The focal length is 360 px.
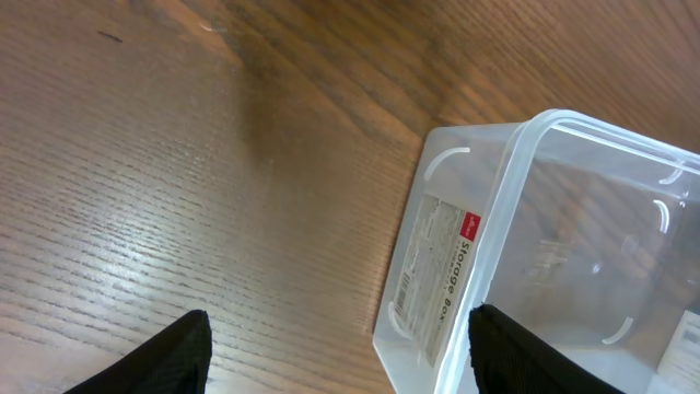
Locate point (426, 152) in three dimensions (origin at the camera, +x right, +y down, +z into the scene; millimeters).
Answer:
(49, -30, 238)

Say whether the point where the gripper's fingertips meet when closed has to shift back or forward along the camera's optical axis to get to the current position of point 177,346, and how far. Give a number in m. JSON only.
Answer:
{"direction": "back", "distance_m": 0.019}

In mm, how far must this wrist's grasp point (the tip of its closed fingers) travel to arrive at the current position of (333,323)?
161

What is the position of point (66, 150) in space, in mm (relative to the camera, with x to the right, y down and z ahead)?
(-143, -24, 175)

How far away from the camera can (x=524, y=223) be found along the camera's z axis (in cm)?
28.4

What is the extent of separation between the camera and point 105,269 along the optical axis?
0.192 meters

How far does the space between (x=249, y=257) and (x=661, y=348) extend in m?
0.460

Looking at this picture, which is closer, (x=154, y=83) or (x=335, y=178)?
(x=154, y=83)

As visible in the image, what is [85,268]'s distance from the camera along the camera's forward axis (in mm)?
189

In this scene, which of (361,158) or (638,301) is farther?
(638,301)

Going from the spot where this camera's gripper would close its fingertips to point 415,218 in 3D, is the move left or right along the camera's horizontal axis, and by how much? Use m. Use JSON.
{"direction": "right", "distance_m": 0.042}

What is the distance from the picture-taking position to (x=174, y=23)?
178mm

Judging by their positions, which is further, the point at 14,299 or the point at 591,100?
the point at 591,100

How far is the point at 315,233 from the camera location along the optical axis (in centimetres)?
22.8

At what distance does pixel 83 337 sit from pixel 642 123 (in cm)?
43.9

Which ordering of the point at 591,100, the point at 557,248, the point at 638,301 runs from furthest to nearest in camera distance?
the point at 638,301 → the point at 557,248 → the point at 591,100

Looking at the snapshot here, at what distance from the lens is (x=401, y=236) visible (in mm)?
244

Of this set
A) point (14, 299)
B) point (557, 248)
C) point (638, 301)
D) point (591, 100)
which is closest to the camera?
point (14, 299)

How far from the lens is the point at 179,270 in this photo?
0.206m

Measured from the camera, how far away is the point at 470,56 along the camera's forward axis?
236 mm

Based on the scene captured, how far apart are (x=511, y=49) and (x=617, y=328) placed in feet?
1.006

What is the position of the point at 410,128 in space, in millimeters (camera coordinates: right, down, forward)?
(38, -45, 233)

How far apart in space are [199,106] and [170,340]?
5.79 inches

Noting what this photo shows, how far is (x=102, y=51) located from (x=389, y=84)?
0.504ft

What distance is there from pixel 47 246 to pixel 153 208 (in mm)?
54

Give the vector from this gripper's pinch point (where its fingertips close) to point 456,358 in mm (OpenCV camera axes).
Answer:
(45, 34, 54)

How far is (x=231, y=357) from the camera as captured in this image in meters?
0.227
